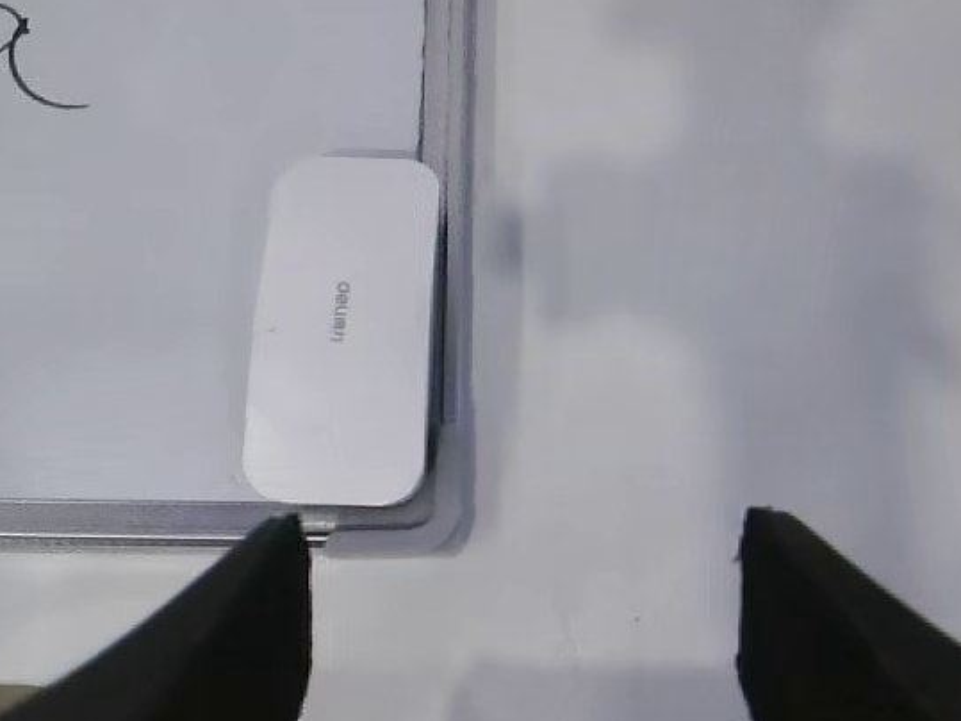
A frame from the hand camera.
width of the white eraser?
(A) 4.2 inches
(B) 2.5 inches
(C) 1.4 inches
(B)
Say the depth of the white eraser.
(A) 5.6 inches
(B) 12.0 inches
(B)
